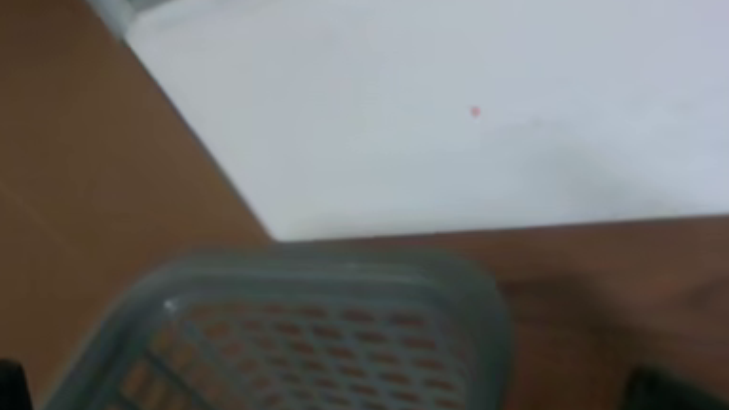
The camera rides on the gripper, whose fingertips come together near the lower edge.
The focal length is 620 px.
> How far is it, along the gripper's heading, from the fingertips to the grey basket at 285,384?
Approx. 30.5 cm.
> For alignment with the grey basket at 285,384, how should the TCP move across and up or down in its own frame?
2.6 cm to the left / 30.0 cm down.
